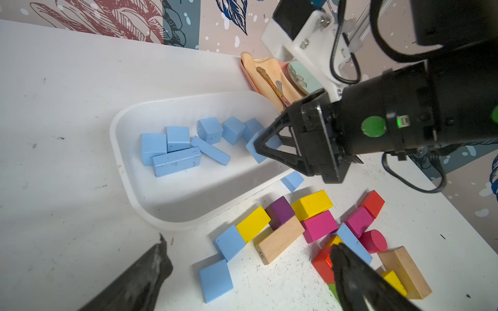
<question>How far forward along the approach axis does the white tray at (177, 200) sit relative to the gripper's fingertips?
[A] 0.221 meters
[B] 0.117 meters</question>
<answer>[B]</answer>
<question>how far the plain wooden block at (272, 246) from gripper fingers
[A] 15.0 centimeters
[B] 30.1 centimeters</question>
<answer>[A]</answer>
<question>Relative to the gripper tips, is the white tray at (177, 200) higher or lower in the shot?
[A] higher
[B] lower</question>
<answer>[A]</answer>
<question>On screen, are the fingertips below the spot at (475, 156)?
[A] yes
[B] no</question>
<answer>[A]</answer>
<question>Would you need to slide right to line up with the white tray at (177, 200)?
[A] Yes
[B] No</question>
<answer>[B]</answer>
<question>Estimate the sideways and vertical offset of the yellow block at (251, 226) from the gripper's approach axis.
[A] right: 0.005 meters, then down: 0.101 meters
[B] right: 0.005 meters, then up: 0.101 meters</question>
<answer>[A]</answer>
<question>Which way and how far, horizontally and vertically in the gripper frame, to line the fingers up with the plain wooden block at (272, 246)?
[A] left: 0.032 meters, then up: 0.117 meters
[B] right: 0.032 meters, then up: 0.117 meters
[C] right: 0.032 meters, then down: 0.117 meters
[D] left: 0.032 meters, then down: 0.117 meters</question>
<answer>[C]</answer>
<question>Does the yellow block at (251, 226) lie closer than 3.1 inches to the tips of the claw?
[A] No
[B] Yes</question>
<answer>[A]</answer>
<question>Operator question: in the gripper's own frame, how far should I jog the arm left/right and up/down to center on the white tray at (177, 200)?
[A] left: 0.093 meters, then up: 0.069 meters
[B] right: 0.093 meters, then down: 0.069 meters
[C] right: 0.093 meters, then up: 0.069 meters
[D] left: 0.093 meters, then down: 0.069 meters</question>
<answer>[D]</answer>
